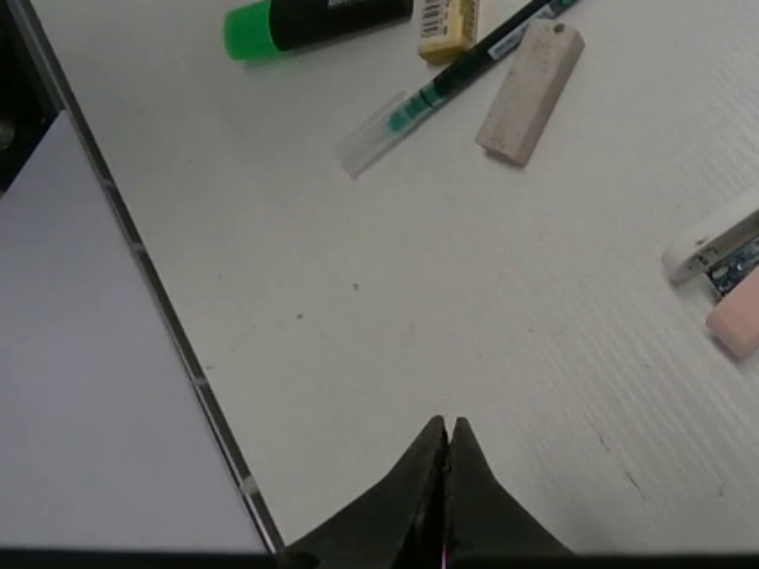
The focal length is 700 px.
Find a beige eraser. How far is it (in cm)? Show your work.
Pixel: (546, 54)
Edges: (497, 157), (562, 23)
Size in the image = sqrt((562 - 497)^2 + (157 - 23)^2) = 149 px
Physical size ≈ 5.7 cm
Depth = focal length * physical size / size in the image = 700 * 5.7 / 149 = 26.8 cm
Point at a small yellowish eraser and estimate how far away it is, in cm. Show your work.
Pixel: (448, 24)
Edges: (419, 18), (477, 18)
Size in the image = 477 - 419 = 58 px
Physical size ≈ 2.5 cm
Depth = focal length * physical size / size in the image = 700 * 2.5 / 58 = 30.2 cm
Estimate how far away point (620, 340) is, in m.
0.26
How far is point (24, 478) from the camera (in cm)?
43.2
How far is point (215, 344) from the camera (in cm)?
36.1
